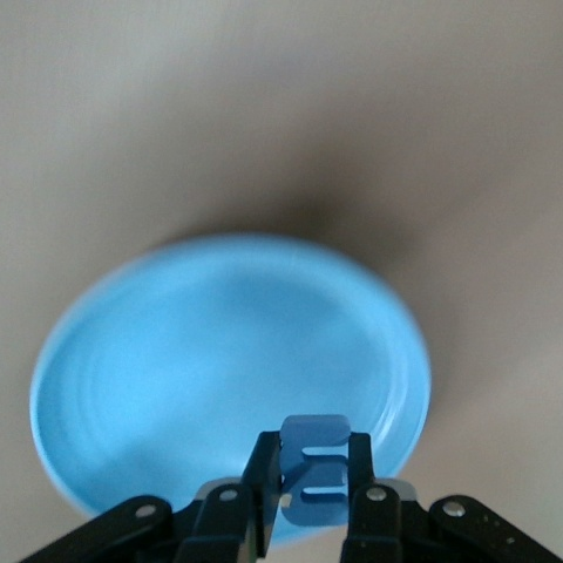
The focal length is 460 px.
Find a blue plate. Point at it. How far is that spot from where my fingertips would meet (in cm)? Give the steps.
Where the fingertips would meet: at (312, 458), depth ≈ 16.4 cm
Blue plate: at (218, 337), depth ≈ 23.0 cm
Ahead = object depth - fingertip depth = 23.0 - 16.4 = 6.6 cm
Right of the fingertips ≈ -5.2 cm
Down from the fingertips ≈ -3.7 cm
Distance = √(ahead² + right² + down²) = √(6.6² + (-5.2)² + (-3.7)²) = 9.2 cm
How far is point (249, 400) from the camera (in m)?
0.250
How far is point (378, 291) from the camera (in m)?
0.213
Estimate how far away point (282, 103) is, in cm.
19.5
